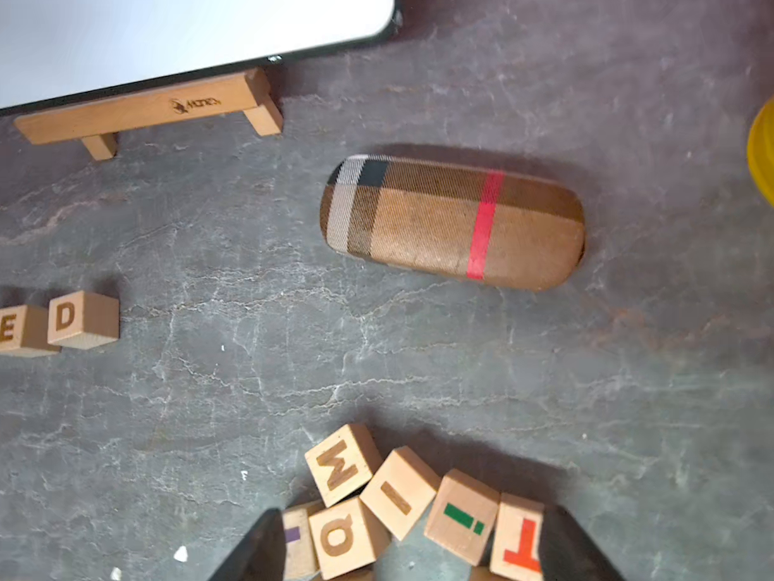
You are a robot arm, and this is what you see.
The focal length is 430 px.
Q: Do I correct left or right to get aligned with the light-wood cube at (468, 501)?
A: right
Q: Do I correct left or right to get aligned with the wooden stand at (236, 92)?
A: left
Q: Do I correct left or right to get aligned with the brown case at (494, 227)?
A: right
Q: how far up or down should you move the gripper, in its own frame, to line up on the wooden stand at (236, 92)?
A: up: 2.9 in
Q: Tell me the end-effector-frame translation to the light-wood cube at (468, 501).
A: right: 1.1 in, down: 3.6 in and forward: 3.3 in
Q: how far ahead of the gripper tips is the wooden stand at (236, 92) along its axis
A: 9.5 in
